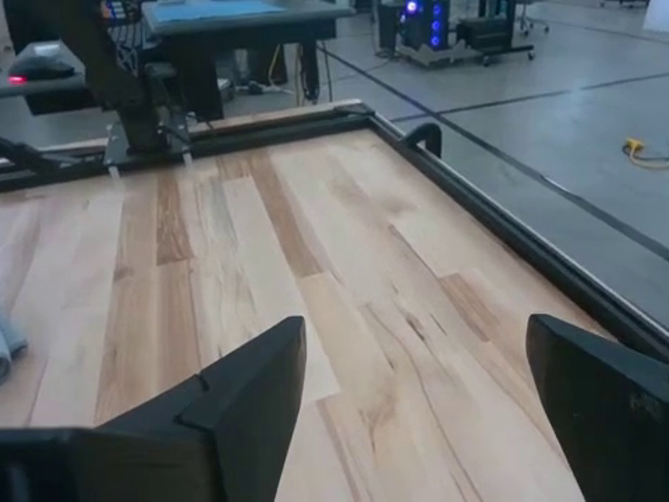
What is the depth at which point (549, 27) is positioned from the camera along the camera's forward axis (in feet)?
17.199

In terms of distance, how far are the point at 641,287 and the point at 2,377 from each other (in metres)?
1.911

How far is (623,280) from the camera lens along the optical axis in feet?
5.507

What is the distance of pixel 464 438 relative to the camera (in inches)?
11.82

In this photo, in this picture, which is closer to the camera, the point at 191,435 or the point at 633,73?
the point at 191,435

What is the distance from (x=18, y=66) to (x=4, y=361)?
84.9cm

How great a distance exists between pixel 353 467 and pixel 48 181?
25.68 inches

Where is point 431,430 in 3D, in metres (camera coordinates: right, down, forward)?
(0.067, 0.124, 0.308)

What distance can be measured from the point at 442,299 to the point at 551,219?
6.227ft

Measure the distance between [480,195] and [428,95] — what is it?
343.9 centimetres

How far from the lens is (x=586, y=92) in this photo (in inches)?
136.82

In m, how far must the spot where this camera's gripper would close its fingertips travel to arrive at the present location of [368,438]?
0.229

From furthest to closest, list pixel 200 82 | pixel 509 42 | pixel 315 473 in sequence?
pixel 509 42
pixel 200 82
pixel 315 473

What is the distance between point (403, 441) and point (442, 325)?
4.61 inches

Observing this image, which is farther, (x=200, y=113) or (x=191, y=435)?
(x=200, y=113)

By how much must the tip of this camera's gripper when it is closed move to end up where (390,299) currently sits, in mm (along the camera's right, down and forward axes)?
(34, 27, 318)

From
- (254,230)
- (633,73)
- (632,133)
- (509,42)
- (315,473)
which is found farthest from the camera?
(509,42)

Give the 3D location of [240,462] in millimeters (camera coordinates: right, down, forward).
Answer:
(-14, 32, 70)

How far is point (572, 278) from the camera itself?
40.4 centimetres

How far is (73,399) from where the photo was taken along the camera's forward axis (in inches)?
14.29

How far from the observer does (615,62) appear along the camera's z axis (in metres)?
4.128

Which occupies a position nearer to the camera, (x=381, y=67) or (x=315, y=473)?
(x=315, y=473)

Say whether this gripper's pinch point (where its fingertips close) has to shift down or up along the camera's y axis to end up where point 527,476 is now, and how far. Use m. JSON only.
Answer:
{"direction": "down", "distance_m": 0.123}

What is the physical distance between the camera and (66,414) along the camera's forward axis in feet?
1.156

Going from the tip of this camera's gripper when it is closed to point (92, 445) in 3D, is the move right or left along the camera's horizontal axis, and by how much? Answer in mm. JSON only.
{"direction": "left", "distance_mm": 41}

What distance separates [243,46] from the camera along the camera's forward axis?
1.060 m

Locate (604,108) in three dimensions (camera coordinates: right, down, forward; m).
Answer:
(2.009, -1.067, 3.192)
